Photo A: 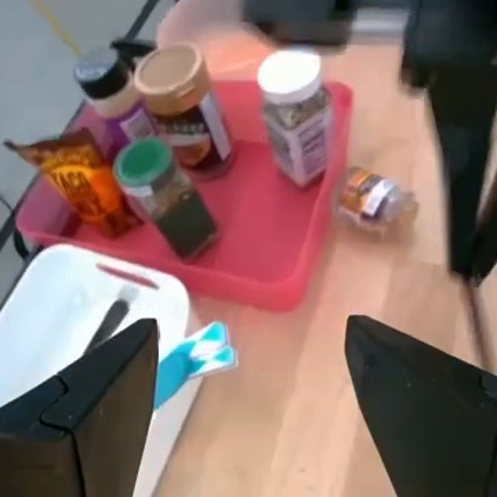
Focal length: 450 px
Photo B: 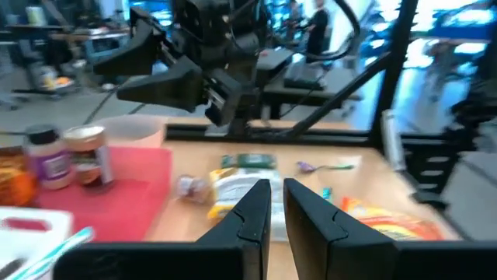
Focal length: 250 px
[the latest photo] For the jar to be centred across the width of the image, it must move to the right.
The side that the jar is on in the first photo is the left.
